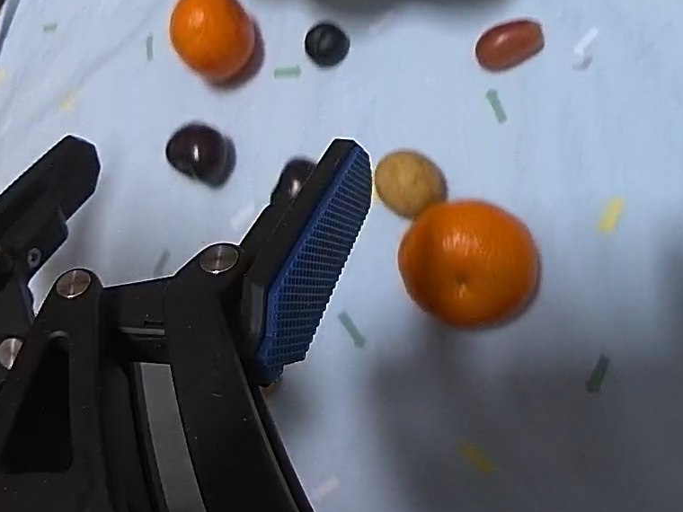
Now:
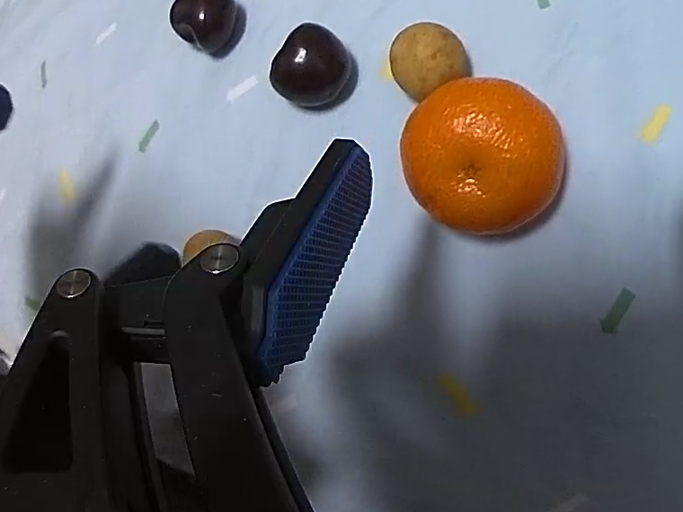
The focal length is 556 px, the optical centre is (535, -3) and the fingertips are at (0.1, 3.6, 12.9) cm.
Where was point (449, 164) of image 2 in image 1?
[444, 277]
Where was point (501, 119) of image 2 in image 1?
[482, 236]
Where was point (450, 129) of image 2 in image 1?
[441, 248]
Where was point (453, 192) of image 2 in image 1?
[449, 298]
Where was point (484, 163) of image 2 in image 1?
[473, 274]
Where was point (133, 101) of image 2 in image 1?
[142, 230]
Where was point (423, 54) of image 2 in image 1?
[405, 181]
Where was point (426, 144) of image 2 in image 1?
[421, 259]
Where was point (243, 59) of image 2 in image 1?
[240, 188]
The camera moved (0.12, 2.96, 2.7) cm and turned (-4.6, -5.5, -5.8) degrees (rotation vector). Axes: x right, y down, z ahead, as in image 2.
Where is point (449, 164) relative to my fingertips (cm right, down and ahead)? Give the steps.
Match in image 1: (444, 277)
Lens distortion: too large to triangulate
Estimated depth: about 14.5 cm
Right of the camera: about -2.3 cm
Down from the camera: about 4.5 cm
Offset = (right, down, depth) - fingertips = (-2.3, 4.5, 14.5) - (0.1, 3.6, 12.9) = (-2.4, 0.9, 1.6) cm
If I closed now, would that point be between the fingertips? maybe
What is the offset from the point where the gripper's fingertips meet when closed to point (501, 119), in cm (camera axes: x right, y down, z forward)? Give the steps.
Match in image 1: (482, 236)
Lens distortion: too large to triangulate
Estimated depth: about 14.8 cm
Right of the camera = (x - centre x) * depth / focal length = (501 - 535) * 14.8 / 556 = -0.9 cm
Down from the camera = (y - centre y) * depth / focal length = (119 - (-3)) * 14.8 / 556 = 3.2 cm
Offset = (right, down, depth) - fingertips = (-0.9, 3.2, 14.8) - (0.1, 3.6, 12.9) = (-1.0, -0.4, 1.9) cm
If I closed now, would that point be between the fingertips? no
